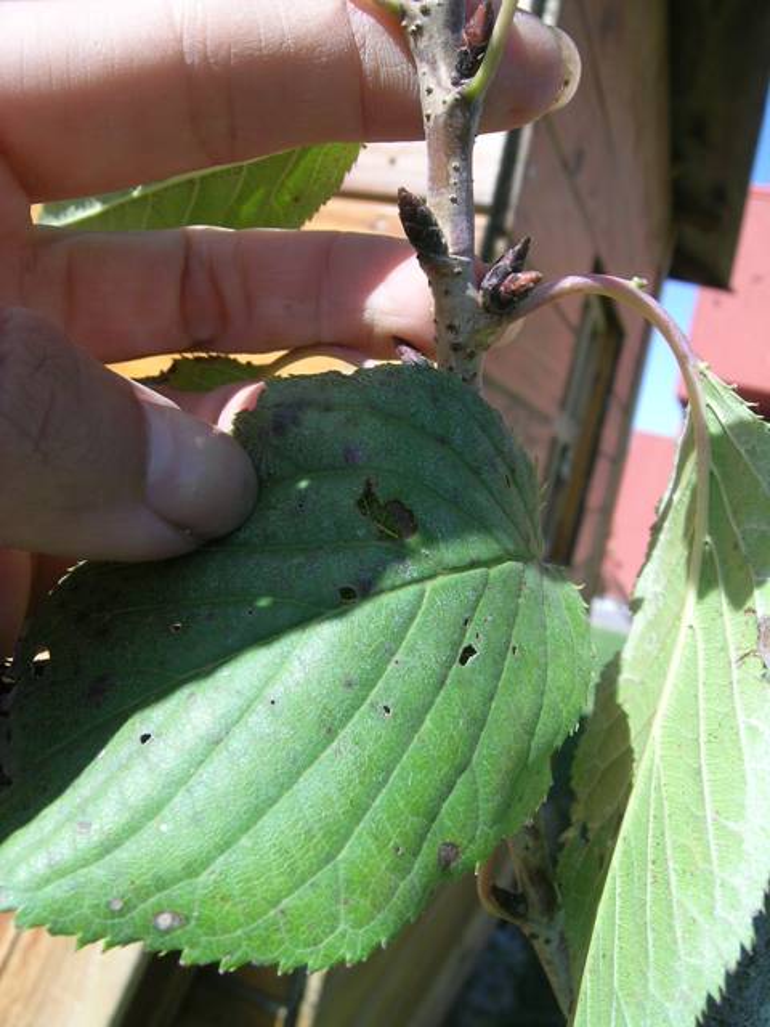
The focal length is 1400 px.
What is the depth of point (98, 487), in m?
0.14
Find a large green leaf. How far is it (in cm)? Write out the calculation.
Pixel: (220, 194)
Edge pixels: (44, 223), (348, 169)
Size in the image = sqrt((348 - 44)^2 + (223 - 169)^2) = 309 px
Physical size ≈ 4.4 cm
Depth = focal length * physical size / size in the image = 1400 * 4.4 / 309 = 19.9 cm
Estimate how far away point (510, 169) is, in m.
0.28
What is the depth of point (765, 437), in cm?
15.2
